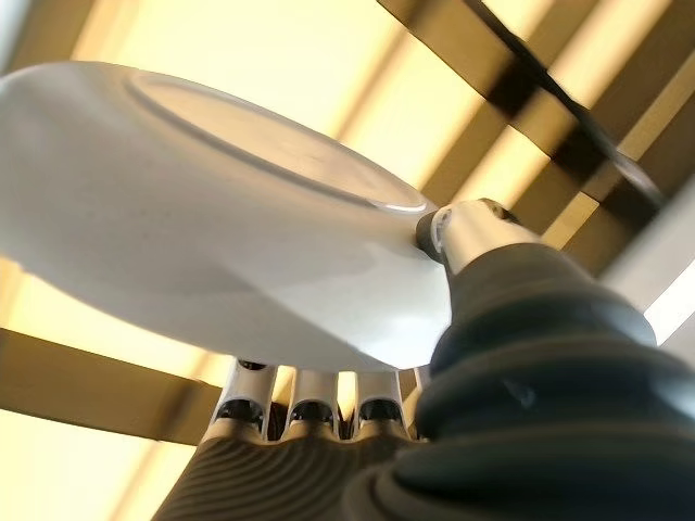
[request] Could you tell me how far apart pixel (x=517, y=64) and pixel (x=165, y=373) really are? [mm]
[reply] ~612 millimeters
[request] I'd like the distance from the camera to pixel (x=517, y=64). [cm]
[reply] I'd say 37.3 centimeters.
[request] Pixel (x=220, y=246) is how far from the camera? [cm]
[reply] It's roughly 7.4 centimeters from the lens.
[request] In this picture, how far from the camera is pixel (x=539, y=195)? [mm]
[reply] 446 millimeters, roughly.
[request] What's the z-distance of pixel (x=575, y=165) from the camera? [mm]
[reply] The camera is 434 millimeters from pixel (x=575, y=165).
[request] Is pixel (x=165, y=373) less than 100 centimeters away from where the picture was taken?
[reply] Yes
